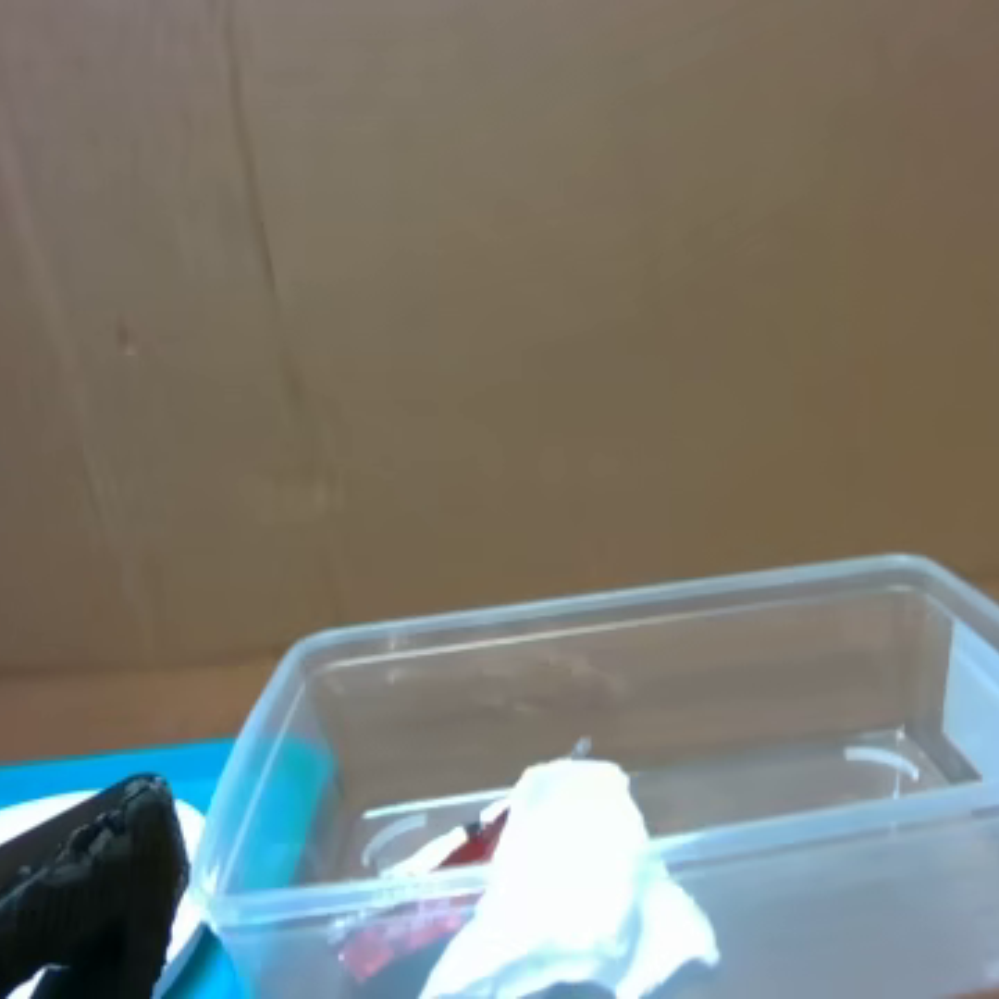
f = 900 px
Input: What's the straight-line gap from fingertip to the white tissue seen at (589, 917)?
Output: 21.9 centimetres
